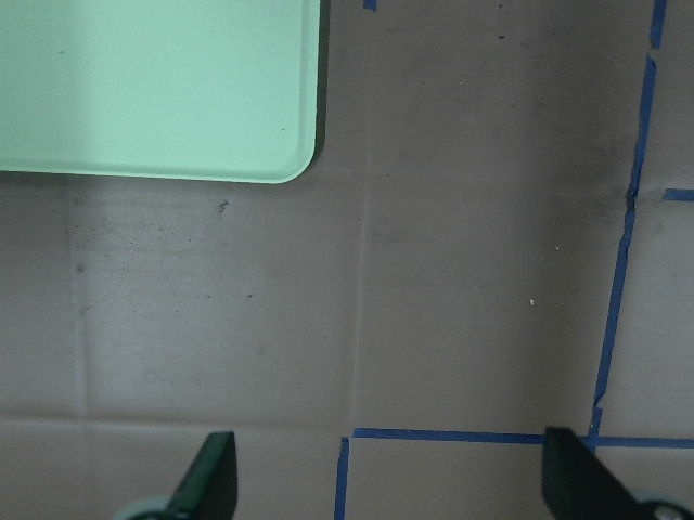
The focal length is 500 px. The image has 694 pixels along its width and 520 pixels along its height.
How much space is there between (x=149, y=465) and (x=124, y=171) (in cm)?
27.3

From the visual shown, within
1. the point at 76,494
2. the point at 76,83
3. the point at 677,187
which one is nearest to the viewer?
the point at 76,83

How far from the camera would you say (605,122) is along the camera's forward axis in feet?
1.39

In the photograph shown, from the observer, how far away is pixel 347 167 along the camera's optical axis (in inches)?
16.77

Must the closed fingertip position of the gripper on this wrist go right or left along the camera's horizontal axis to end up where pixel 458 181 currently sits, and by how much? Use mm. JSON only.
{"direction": "right", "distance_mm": 82}

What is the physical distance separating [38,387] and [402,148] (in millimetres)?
390

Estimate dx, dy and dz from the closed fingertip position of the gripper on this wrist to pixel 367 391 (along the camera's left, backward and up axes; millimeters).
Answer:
(-5, -305, -62)

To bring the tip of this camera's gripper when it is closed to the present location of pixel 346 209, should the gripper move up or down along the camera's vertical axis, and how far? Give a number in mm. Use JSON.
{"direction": "up", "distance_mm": 103}

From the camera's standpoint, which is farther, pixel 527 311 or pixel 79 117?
pixel 527 311

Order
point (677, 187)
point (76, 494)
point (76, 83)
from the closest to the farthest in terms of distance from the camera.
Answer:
point (76, 83) → point (677, 187) → point (76, 494)

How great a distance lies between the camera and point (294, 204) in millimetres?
431

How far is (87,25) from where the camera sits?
1.303ft

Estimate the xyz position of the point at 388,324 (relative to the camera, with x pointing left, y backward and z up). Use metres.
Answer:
(-0.036, -0.454, -0.056)

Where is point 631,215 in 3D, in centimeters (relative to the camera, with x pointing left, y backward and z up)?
(-24.8, -44.0, 4.1)

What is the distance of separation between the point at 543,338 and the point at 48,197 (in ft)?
1.48

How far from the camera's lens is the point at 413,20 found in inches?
15.94

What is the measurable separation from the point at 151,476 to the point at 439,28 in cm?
47.6

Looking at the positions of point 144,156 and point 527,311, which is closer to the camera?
point 144,156

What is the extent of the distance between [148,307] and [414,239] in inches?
9.53

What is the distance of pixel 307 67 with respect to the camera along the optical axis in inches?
16.10

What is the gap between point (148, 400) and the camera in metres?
0.46

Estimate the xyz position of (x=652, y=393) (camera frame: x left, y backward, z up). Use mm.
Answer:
(-287, -473, -125)

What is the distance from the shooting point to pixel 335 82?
41.3cm

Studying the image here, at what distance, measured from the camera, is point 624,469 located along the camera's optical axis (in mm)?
488

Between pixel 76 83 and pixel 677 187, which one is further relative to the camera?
pixel 677 187

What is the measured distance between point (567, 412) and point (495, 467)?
0.286 ft

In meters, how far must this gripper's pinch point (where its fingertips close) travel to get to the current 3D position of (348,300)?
0.29
